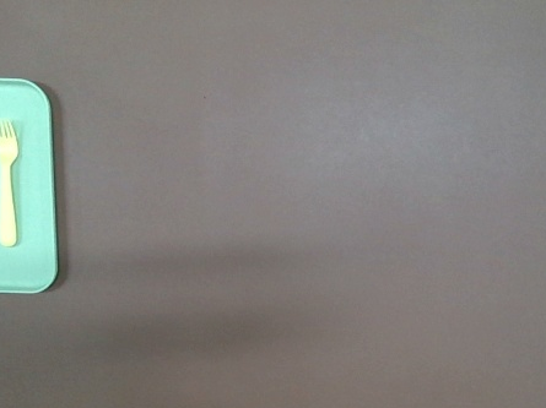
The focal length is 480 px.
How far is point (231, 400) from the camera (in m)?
0.644
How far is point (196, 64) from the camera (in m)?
0.574
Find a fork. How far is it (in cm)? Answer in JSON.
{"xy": [5, 132], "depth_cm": 58.7}
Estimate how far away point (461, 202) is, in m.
0.598
